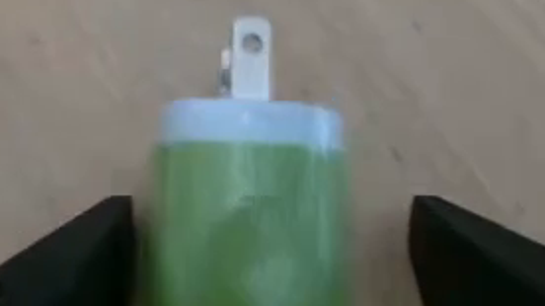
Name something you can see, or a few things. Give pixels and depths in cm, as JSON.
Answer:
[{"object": "small green charger block", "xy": [245, 218], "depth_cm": 9.0}]

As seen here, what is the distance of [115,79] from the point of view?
0.403 ft

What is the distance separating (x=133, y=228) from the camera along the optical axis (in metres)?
0.105

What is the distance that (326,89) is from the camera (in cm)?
12.8

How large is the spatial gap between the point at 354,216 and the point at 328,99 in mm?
23

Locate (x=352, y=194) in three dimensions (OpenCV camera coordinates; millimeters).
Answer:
(15, 8, 124)

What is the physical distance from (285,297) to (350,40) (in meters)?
0.060

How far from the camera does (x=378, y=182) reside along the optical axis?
0.409ft

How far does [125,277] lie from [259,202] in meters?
0.024

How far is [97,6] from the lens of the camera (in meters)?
0.126

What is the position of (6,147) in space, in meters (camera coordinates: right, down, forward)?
(-0.050, -0.001, 0.117)

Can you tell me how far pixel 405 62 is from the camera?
132 mm

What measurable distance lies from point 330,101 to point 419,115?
1.8 centimetres

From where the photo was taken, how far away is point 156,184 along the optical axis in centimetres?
9.3

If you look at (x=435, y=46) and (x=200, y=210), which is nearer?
(x=200, y=210)

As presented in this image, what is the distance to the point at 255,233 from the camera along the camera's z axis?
0.091 m
